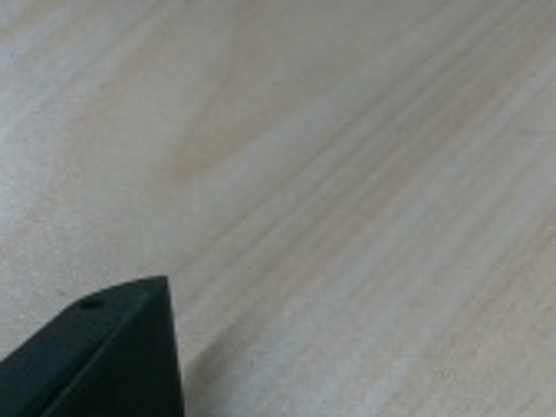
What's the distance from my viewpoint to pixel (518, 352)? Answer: about 0.101 metres
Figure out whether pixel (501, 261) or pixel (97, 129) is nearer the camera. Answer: pixel (501, 261)
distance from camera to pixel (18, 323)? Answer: about 0.117 metres
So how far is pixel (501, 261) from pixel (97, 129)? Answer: about 0.075 metres
